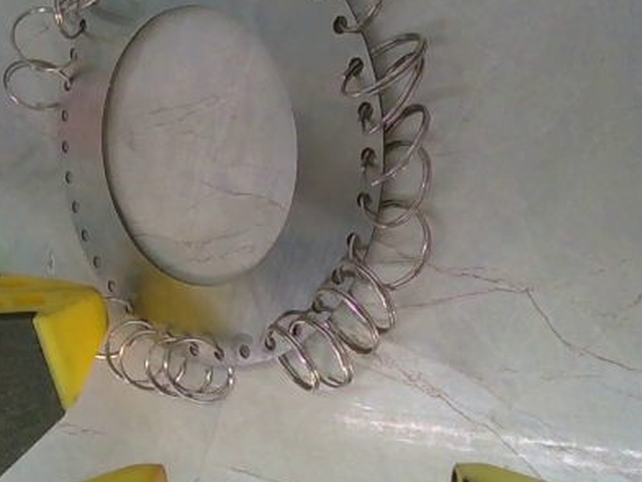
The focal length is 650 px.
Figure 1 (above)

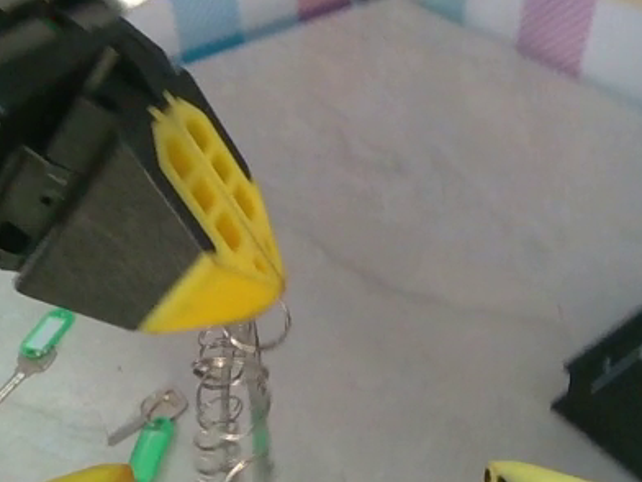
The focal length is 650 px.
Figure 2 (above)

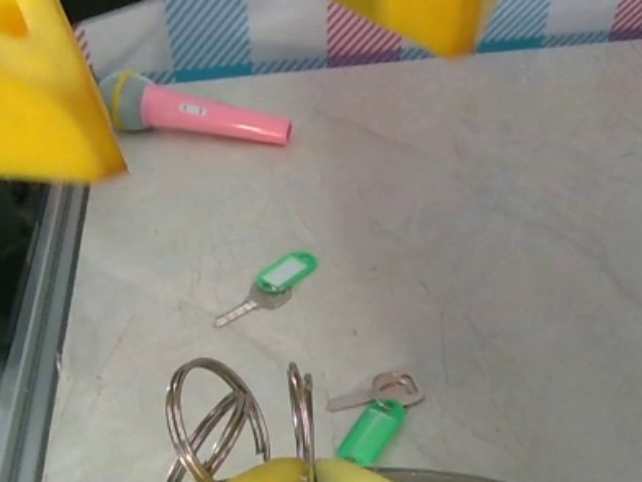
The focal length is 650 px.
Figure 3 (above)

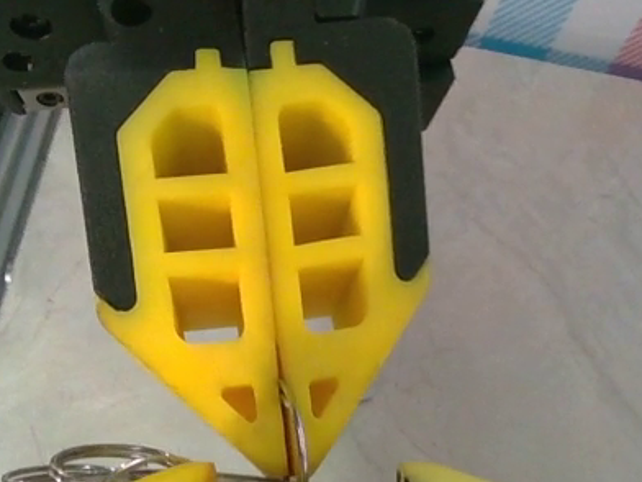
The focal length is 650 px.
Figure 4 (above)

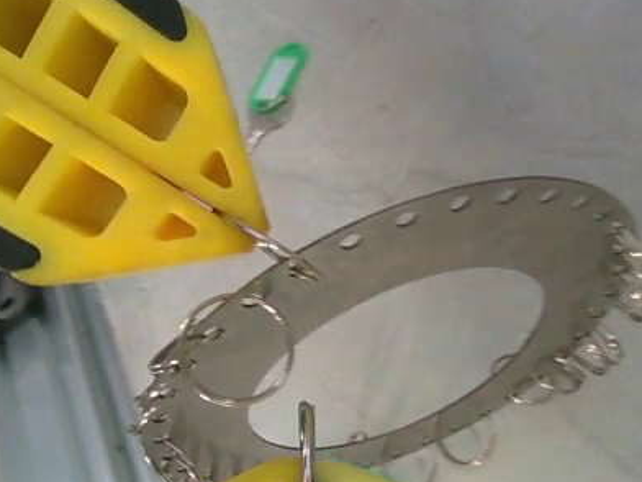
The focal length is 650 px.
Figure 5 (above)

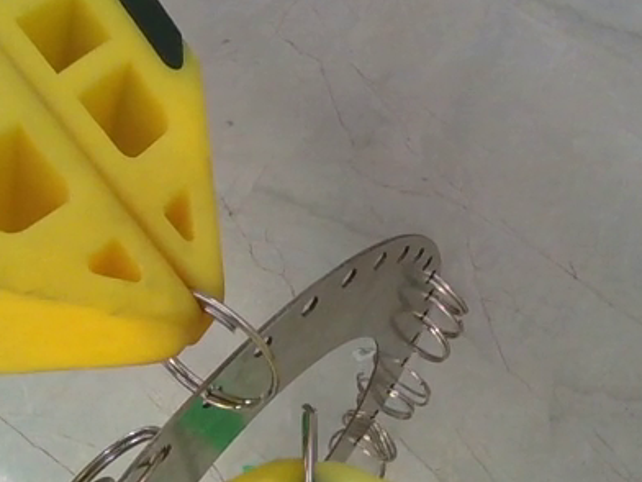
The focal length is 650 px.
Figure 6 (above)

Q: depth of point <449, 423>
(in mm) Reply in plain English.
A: 235 millimeters.
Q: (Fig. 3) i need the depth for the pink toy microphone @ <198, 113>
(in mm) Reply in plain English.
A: The camera is 561 millimeters from the pink toy microphone @ <198, 113>.
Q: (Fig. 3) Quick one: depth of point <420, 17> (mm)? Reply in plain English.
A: 94 millimeters from the camera.
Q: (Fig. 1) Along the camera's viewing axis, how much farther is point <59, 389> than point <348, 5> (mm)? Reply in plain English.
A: It's 26 millimeters farther away.
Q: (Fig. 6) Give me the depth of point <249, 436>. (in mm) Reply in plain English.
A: 235 millimeters or so.
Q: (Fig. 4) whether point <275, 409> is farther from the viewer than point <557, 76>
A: no
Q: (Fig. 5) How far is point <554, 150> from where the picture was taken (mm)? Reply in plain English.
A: About 275 millimeters.
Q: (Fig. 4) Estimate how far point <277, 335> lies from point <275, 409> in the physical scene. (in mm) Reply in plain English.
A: About 11 millimeters.
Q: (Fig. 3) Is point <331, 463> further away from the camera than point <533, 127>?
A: no
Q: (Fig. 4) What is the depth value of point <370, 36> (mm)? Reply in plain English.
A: It's 98 millimeters away.
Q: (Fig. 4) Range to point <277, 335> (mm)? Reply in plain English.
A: I'd estimate 94 millimeters.
